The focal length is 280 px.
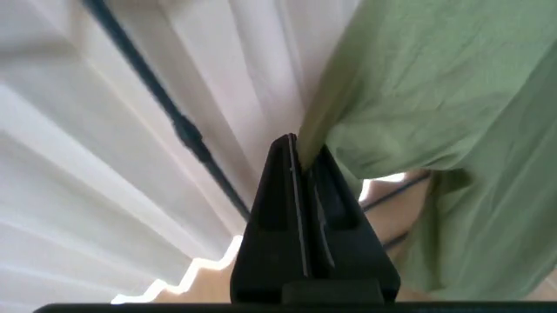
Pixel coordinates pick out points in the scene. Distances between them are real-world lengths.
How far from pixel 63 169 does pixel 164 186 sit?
0.220 metres

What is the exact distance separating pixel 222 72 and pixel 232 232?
0.680 meters

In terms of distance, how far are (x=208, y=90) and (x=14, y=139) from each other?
383 mm

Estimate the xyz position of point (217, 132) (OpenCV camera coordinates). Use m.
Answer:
(-0.137, -0.053, 0.724)

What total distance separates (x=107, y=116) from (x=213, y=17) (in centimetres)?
28.9

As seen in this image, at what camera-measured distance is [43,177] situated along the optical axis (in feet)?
2.046

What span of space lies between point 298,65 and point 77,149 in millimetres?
467

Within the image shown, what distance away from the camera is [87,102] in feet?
1.772

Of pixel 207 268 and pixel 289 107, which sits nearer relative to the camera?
pixel 289 107

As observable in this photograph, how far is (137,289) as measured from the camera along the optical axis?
1.064 m

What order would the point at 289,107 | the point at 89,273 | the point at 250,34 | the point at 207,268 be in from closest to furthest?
the point at 250,34 < the point at 289,107 < the point at 89,273 < the point at 207,268

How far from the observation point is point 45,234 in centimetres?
68.8

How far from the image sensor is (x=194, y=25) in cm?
53.9

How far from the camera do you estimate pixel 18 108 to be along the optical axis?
1.540ft

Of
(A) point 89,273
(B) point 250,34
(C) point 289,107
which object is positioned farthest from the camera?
(A) point 89,273

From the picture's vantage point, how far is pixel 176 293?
44.35 inches

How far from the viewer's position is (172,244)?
3.362 ft

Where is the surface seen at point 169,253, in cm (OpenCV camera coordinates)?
(-36.4, 35.9, 102.1)

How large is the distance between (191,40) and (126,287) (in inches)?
36.07

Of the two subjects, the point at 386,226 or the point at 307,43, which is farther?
the point at 386,226

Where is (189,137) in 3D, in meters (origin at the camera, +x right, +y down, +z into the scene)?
(-0.126, -0.024, 0.443)

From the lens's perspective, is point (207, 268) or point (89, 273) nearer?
point (89, 273)

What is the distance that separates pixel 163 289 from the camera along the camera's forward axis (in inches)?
44.84
